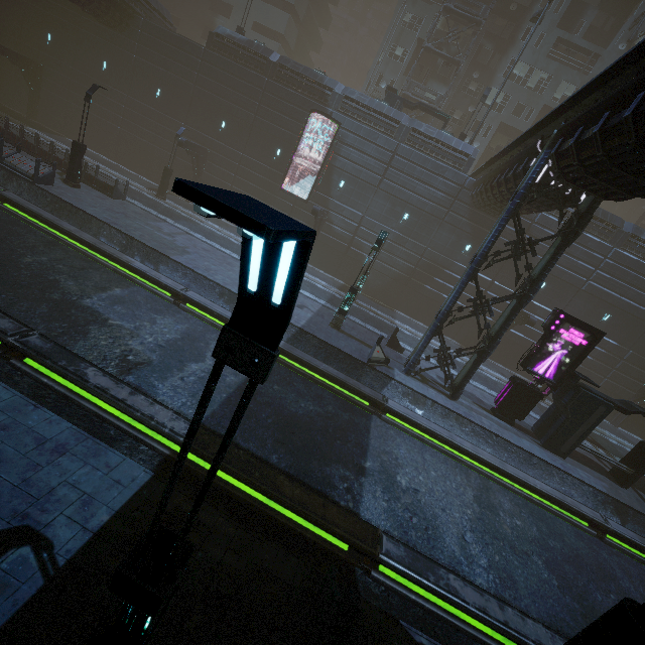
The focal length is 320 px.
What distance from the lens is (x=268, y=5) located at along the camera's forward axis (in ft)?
122

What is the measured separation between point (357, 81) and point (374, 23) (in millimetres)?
9490

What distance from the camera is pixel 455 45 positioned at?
33.4 meters

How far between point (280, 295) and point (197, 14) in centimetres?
5456

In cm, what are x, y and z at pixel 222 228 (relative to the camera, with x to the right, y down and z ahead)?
(-829, -779, 2667)

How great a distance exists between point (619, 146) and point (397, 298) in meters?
20.4

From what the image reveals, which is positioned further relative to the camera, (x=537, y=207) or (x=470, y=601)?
(x=537, y=207)

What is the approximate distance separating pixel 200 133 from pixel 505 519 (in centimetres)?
3394

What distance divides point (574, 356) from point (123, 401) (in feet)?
60.1

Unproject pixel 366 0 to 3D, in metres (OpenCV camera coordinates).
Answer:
(8.38, -61.53, 61.62)

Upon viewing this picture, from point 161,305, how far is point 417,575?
505 inches

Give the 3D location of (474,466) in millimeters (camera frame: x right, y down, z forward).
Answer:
(6243, 5911, 13273)

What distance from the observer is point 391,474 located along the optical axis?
10.9 meters

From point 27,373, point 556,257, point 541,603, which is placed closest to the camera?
point 27,373

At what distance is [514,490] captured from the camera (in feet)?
43.1

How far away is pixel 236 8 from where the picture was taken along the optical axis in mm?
37969

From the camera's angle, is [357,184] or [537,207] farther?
[357,184]

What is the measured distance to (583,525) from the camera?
12969 millimetres

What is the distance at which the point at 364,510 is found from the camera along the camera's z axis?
9.00m

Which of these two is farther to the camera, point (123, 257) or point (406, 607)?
point (123, 257)

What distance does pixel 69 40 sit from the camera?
29016 mm

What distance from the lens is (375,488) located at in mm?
9938

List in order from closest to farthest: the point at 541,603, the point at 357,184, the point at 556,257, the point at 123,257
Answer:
1. the point at 541,603
2. the point at 556,257
3. the point at 123,257
4. the point at 357,184
